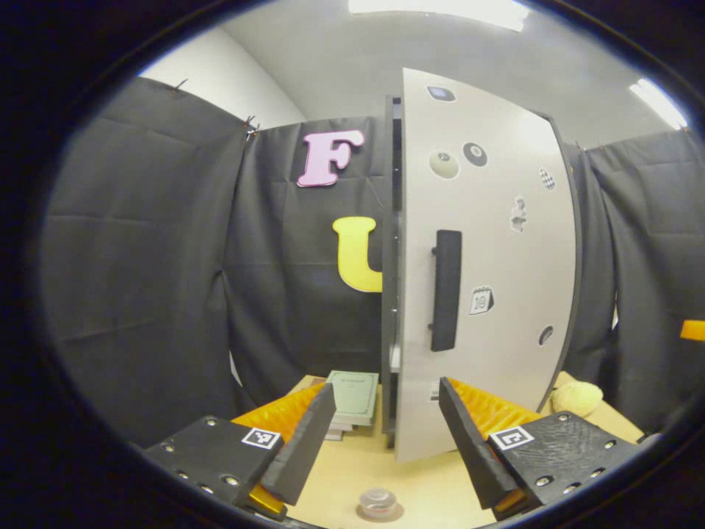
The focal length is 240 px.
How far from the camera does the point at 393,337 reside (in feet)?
1.37

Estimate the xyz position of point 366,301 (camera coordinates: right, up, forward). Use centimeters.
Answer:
(5.2, -15.9, 87.3)

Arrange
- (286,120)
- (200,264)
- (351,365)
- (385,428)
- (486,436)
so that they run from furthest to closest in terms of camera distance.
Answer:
(286,120), (351,365), (200,264), (385,428), (486,436)

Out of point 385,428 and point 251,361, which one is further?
point 251,361

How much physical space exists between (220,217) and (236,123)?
1.947ft

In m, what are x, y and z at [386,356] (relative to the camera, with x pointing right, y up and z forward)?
(0.059, -0.194, 0.401)

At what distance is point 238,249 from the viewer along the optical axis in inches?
36.62

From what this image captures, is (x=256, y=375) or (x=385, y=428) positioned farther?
(x=256, y=375)

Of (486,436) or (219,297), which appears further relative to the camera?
(219,297)

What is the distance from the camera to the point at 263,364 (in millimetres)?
922

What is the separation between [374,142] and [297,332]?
3.223ft

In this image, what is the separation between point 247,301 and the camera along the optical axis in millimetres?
928

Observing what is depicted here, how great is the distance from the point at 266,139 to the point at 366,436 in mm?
1471

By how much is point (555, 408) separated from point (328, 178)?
1.35 meters

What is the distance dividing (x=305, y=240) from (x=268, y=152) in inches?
22.24

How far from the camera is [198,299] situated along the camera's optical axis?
2.550 ft

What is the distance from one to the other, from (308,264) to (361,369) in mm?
536

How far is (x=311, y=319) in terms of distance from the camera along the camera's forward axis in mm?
917

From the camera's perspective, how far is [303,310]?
92.0cm

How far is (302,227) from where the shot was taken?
93.0cm

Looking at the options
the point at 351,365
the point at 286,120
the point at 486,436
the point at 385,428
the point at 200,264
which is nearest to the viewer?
the point at 486,436

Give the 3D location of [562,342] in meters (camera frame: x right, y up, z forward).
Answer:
(0.434, -0.190, 0.317)

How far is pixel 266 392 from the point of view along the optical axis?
0.94 m
